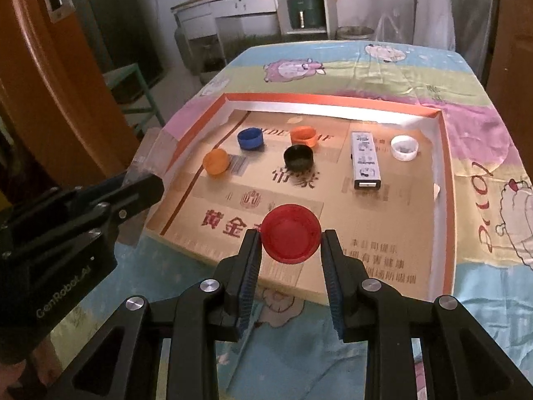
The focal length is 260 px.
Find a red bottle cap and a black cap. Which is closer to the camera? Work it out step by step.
Red bottle cap: pixel (292, 233), depth ≈ 12.5 cm
Black cap: pixel (299, 157), depth ≈ 26.0 cm
Compare the depths: 12.5 < 26.0
Closer to the camera: red bottle cap
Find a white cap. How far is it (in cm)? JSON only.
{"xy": [403, 146], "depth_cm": 25.5}
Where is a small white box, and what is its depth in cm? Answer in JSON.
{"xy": [366, 160], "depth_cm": 24.1}
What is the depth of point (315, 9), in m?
1.442
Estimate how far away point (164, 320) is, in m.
0.060
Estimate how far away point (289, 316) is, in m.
0.167
